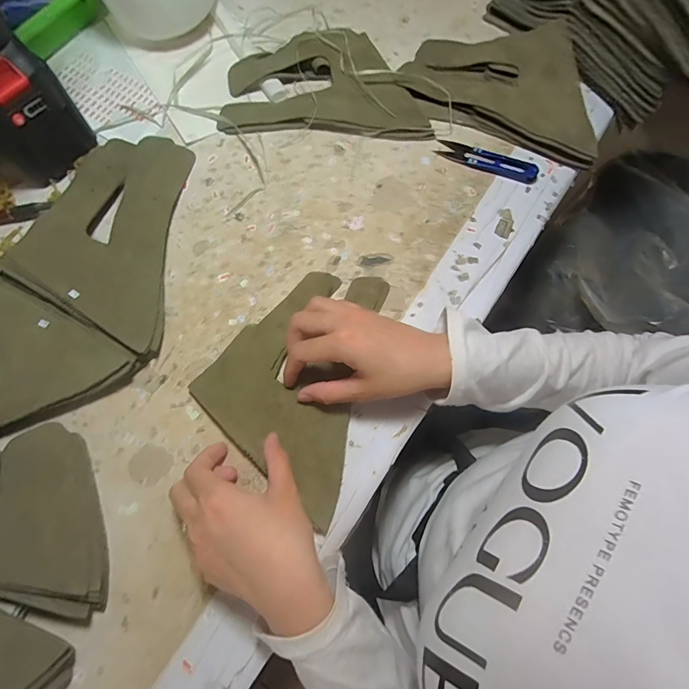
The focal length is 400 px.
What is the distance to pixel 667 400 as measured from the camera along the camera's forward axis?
21.4 centimetres

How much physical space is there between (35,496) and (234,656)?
7.30 inches

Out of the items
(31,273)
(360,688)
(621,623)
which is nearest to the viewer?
(621,623)

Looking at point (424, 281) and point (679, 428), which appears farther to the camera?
point (424, 281)

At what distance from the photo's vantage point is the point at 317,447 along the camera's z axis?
1.069 feet

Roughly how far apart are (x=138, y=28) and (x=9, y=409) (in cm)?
39.8

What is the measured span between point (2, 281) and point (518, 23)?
59.2 cm

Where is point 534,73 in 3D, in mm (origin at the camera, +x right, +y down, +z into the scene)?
(198, -283, 422)

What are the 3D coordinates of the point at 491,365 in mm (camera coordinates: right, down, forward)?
(112, 16, 307)

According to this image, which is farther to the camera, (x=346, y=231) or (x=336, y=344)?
(x=346, y=231)

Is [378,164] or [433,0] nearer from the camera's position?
[378,164]

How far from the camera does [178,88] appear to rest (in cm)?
41.8

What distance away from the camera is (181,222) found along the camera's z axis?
1.289 ft

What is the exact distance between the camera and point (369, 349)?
0.957 ft

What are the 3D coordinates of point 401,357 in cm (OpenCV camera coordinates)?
(4.1, 0.9, 29.4)

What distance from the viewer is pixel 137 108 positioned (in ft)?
1.408

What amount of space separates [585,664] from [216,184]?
1.441 ft

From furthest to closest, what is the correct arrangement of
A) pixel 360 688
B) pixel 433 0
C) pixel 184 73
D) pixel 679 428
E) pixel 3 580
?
1. pixel 433 0
2. pixel 184 73
3. pixel 3 580
4. pixel 360 688
5. pixel 679 428

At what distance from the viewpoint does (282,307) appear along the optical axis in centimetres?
36.7

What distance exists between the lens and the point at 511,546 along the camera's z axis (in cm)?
21.3

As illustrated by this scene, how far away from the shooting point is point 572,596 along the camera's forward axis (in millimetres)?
178

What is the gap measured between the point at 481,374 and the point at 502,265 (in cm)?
13.5

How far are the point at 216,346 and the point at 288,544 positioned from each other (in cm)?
18.0
